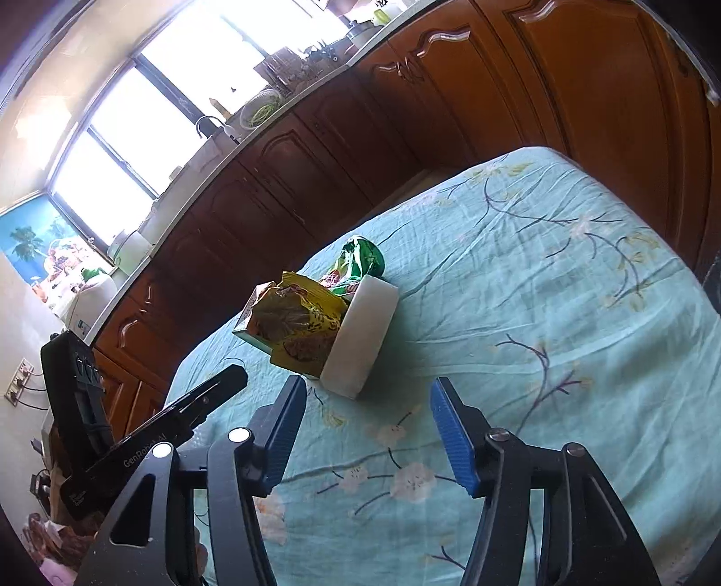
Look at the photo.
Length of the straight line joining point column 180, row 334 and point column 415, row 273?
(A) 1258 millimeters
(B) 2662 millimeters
A
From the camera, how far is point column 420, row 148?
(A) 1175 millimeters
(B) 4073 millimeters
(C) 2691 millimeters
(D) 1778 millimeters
A
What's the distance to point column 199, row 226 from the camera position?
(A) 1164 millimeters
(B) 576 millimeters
A
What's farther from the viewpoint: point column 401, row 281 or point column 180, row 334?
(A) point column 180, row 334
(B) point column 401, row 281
A
